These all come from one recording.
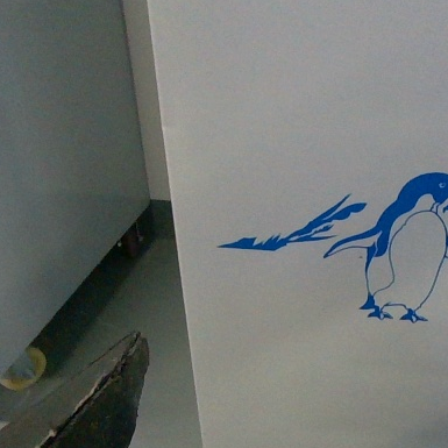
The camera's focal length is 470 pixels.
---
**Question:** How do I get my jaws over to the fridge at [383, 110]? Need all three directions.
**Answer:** 5.2 centimeters to the right; 0.1 centimeters up; 22.6 centimeters forward

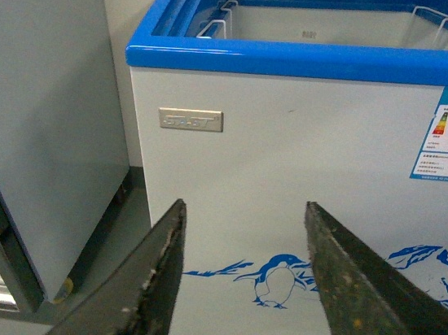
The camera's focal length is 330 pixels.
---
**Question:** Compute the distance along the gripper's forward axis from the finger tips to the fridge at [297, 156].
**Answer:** 22.6 centimeters

